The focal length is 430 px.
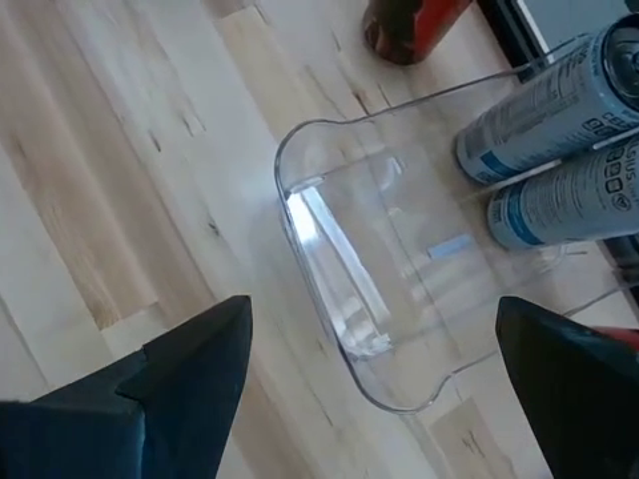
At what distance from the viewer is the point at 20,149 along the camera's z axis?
310 mm

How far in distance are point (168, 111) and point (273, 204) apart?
0.106 meters

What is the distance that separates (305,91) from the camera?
0.351 m

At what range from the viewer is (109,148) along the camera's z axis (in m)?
0.321

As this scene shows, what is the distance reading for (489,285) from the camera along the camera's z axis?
360 millimetres

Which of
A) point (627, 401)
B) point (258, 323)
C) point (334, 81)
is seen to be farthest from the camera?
point (334, 81)

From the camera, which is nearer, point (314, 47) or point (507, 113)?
point (507, 113)

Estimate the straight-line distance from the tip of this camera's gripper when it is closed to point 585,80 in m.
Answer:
0.200

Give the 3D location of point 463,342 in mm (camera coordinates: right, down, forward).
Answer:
(118, 84, 350)

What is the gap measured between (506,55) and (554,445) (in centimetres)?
38.8

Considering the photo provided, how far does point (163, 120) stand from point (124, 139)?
0.031 metres

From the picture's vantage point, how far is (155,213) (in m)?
0.321

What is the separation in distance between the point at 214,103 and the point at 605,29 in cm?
25.7

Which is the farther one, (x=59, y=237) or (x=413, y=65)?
(x=413, y=65)

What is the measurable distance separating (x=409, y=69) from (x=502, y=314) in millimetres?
314

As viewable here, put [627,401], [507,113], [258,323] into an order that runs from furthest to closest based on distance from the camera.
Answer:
[258,323] > [507,113] > [627,401]

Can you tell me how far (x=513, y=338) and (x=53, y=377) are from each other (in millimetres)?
310

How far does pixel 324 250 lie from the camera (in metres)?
0.339

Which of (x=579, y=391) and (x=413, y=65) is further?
(x=413, y=65)

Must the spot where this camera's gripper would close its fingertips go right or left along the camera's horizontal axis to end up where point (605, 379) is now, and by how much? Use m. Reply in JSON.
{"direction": "right", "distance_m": 0.032}

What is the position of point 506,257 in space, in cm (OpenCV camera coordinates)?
(16.0, 1.5, 36.5)

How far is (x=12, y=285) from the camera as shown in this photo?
0.300m

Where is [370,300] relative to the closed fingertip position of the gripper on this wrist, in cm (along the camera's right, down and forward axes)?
(2.7, 2.8, 23.3)

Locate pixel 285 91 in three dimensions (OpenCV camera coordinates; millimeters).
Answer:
(-27, -119, 349)

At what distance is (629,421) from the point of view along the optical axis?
6.4cm

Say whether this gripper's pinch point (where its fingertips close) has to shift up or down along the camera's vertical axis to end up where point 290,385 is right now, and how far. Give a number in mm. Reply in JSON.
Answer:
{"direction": "down", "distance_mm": 90}

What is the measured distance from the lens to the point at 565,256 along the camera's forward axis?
1.230 feet
